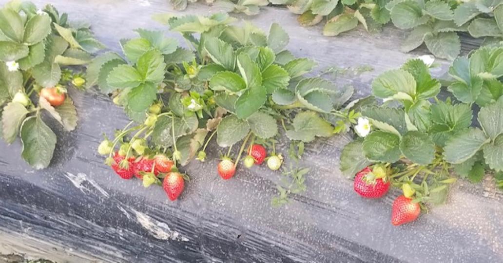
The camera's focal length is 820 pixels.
Query: Along the viewing direction, how far away is the strawberry stem @ (241, 149)?
Result: around 0.931 m
Query: Tell which is farther away: the strawberry leaf @ (37, 142) or the ripe red strawberry @ (370, 186).
Result: the strawberry leaf
Query: So how far is the ripe red strawberry @ (370, 186) from the spot at pixel (426, 134)?
Result: around 0.083 m
Query: Please tell me the depth of the strawberry plant @ (215, 94) as seen from the camera.
Result: around 0.936 m
Query: The spot at pixel (108, 0) or the spot at pixel (137, 169), which one's closer?
Result: the spot at pixel (137, 169)
Query: Tell me the distance from the camera to the spot at pixel (426, 134).
Result: around 0.825 m
Query: Give me the depth of the spot at pixel (224, 216).
Result: around 0.941 m
Query: how far is it the strawberry leaf @ (37, 142) to the strawberry plant @ (215, 94)
Result: around 0.246 m
